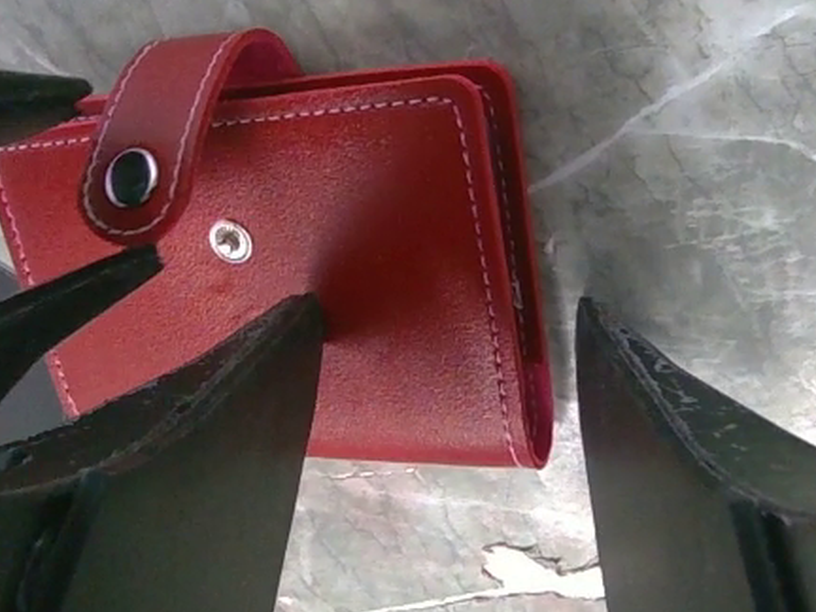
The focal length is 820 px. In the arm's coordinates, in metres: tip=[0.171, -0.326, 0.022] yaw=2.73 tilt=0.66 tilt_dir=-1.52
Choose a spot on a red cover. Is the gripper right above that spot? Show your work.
Red cover: pixel (361, 167)
Going straight down, the gripper lands at: (446, 315)
Offset right in the image ≈ -0.011 m
Offset up in the image ≈ 0.029 m
Image right, in the arm's axes = (cos(yaw), sin(yaw)) = (cos(2.73), sin(2.73)) = (-0.916, 0.400)
Image up, in the arm's axes = (-sin(yaw), cos(yaw)) = (-0.400, -0.916)
Move = offset right × image right + offset up × image up = -0.011 × (-0.916, 0.400) + 0.029 × (-0.400, -0.916) = (-0.002, -0.031) m
Target = tip + move = (0.171, -0.326) + (-0.002, -0.031) = (0.169, -0.357) m
Distance to move = √((-0.002)² + (-0.031)²) = 0.031 m
Lined up (within 0.02 m)? 0.031 ≥ 0.02, so no
